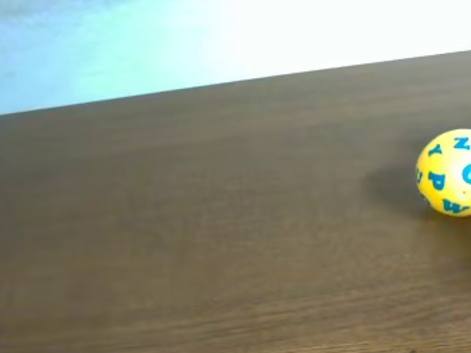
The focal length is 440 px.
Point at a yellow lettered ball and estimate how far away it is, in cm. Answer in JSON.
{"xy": [463, 165], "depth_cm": 30.2}
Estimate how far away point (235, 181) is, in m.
0.421
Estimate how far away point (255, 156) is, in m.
0.448
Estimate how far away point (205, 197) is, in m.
0.406
